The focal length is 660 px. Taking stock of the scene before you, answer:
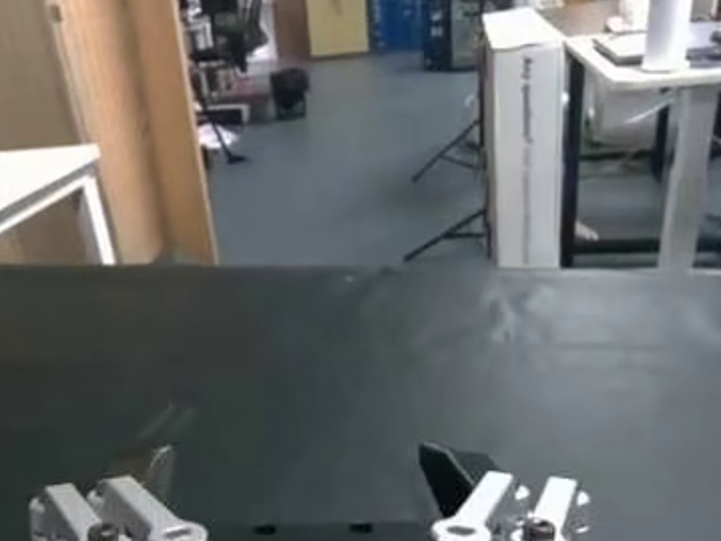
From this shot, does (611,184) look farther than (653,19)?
Yes

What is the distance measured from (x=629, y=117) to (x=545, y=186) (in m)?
2.396

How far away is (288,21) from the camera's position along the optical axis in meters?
6.813

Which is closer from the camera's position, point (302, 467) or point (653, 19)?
point (302, 467)

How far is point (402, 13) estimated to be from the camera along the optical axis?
7142 mm

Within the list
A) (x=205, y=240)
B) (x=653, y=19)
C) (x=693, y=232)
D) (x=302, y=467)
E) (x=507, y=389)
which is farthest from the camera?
(x=205, y=240)

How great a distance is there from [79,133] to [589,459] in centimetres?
198.1

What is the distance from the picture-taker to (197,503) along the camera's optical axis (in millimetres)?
362

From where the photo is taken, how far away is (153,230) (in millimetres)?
2491

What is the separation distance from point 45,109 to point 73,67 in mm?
177

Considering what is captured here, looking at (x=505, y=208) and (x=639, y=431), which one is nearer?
(x=639, y=431)

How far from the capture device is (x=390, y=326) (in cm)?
52.7

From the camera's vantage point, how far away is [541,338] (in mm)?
496

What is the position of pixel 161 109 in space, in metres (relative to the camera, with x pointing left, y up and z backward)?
(0.711, 0.574, -2.315)

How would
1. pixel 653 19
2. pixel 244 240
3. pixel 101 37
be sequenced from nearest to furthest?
pixel 653 19 < pixel 101 37 < pixel 244 240

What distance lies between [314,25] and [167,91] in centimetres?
502.9

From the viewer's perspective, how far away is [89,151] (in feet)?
4.280

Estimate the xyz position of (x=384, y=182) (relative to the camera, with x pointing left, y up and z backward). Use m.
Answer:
(-0.111, 0.451, -3.486)

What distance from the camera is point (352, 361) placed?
1.593 feet

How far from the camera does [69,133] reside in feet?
6.583

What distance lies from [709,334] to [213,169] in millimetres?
3797

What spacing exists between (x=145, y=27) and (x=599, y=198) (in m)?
1.972

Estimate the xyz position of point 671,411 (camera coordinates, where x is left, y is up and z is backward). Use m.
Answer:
(-0.181, -0.083, -0.413)
